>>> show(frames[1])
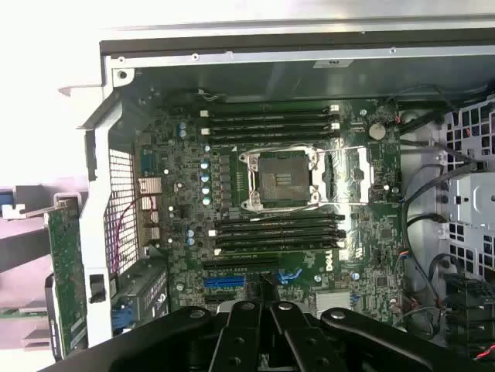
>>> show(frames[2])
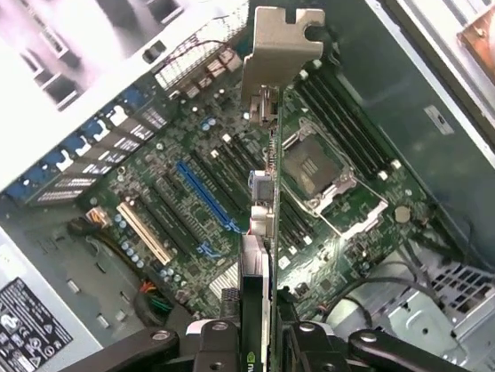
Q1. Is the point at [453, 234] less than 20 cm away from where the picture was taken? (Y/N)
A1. N

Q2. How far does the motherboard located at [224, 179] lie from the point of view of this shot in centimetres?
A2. 40.9 cm

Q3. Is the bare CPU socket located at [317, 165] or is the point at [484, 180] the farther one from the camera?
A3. the bare CPU socket located at [317, 165]

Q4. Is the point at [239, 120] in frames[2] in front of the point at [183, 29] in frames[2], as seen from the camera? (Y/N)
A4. N

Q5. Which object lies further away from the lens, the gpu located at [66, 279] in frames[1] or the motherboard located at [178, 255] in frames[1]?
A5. the motherboard

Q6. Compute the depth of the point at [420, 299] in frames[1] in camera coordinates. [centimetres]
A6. 36.7 cm

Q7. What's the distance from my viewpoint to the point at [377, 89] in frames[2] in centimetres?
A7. 36.3 cm

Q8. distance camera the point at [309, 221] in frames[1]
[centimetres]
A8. 36.0 cm

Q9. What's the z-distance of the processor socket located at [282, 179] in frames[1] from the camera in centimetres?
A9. 35.8 cm

